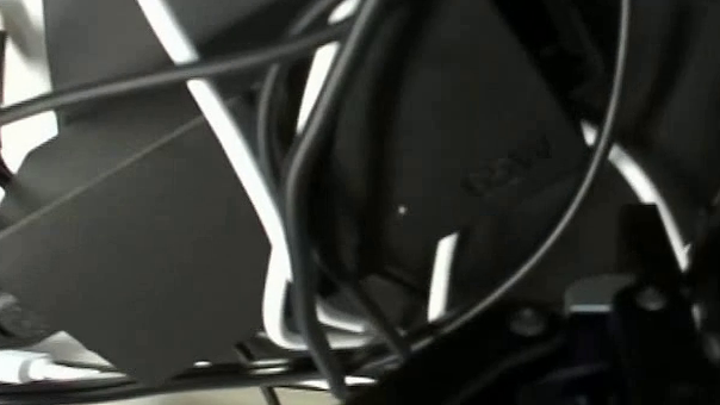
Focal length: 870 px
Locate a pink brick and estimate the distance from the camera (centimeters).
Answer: There isn't a pink brick in this view.
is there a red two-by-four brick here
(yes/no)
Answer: no
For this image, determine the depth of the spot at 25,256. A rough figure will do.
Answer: Somewhere near 19 cm.
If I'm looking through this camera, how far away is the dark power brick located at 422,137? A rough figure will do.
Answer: That's 17 cm.
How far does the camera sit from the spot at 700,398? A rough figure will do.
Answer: Approximately 9 cm.
